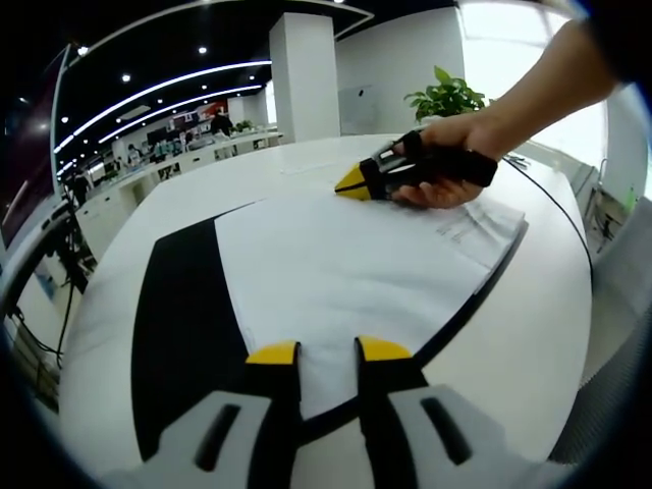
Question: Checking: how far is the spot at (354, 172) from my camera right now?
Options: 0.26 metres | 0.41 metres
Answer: 0.26 metres

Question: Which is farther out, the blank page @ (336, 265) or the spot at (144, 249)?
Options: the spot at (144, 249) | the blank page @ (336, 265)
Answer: the spot at (144, 249)

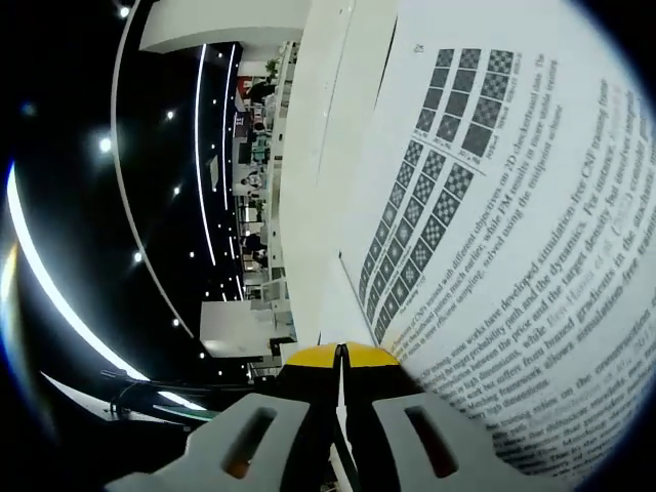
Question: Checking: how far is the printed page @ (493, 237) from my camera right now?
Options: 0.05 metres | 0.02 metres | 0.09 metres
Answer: 0.05 metres

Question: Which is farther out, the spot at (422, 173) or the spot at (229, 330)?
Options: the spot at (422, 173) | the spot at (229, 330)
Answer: the spot at (229, 330)

